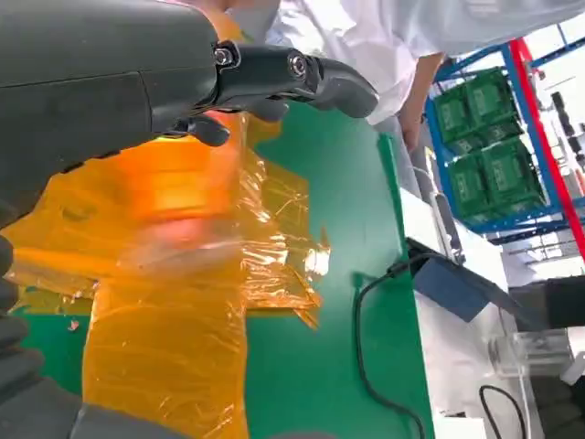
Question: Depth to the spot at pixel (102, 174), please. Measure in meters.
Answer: Approximately 0.265 m.

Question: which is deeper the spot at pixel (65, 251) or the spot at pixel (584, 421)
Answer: The spot at pixel (584, 421).

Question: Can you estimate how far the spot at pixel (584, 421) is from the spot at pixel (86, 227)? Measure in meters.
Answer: Approximately 1.058 m.

